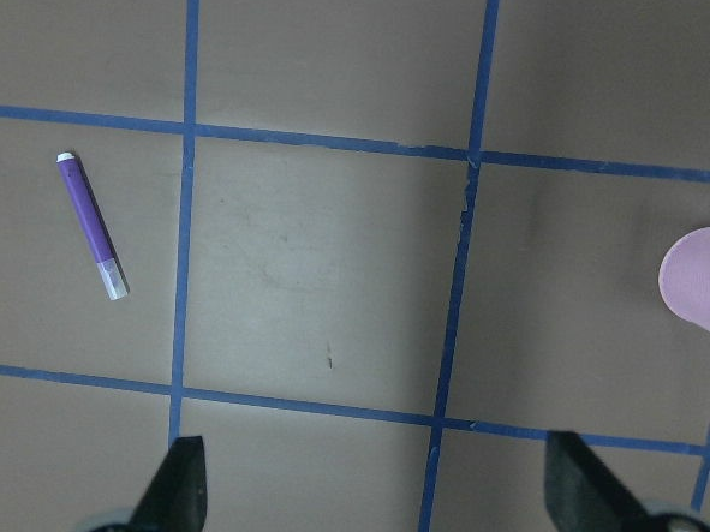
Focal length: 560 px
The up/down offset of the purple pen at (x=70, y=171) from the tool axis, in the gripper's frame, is 8.5 centimetres up.
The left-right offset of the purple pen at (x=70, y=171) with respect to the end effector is 23.4 centimetres left.
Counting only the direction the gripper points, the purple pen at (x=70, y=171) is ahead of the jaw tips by 32.2 centimetres.
